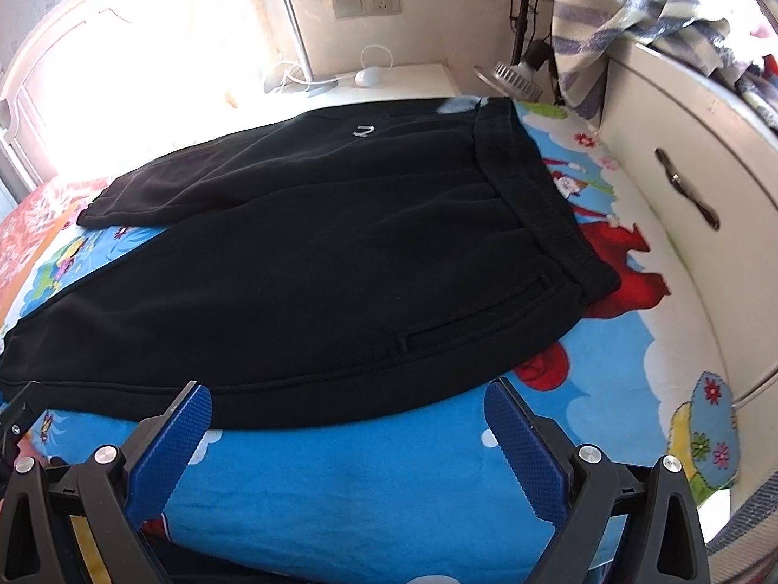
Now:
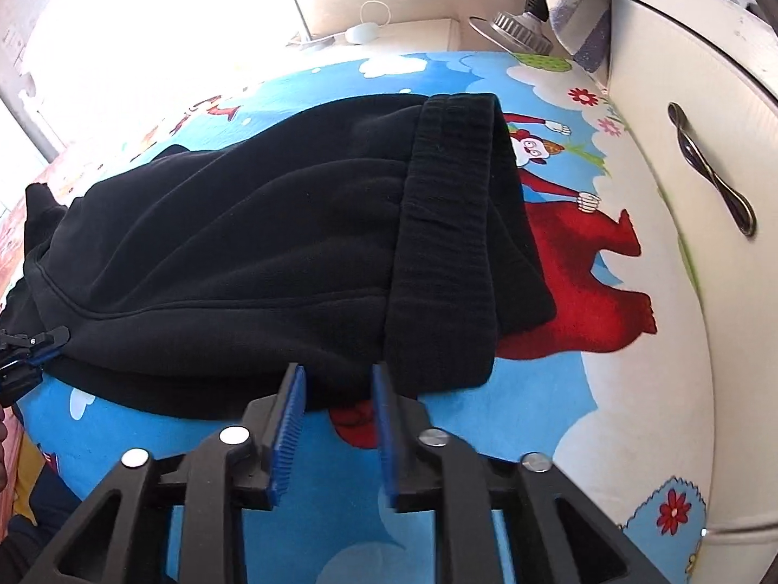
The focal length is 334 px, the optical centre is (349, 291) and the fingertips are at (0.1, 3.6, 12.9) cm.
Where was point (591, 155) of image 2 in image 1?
[604, 187]
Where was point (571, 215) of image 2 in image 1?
[606, 230]
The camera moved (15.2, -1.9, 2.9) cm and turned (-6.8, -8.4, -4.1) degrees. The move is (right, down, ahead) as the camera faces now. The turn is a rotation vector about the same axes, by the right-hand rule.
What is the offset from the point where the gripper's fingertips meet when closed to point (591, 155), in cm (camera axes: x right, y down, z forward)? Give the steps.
In image 1: (604, 187)
Lens distortion: too large to triangulate
Depth ≈ 20.4 cm
Right of the camera ≈ 19.9 cm
Down from the camera ≈ -11.2 cm
Offset = (right, down, depth) - fingertips = (19.9, -11.2, 20.4) - (0.1, 3.6, 12.9) = (19.8, -14.8, 7.5) cm
Between the fingers? no
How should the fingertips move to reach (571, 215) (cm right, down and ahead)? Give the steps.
In image 1: (606, 230)
Lens distortion: too large to triangulate
Depth ≈ 18.1 cm
Right of the camera ≈ 14.6 cm
Down from the camera ≈ -5.0 cm
Offset = (right, down, depth) - fingertips = (14.6, -5.0, 18.1) - (0.1, 3.6, 12.9) = (14.5, -8.6, 5.2) cm
Between the fingers? no
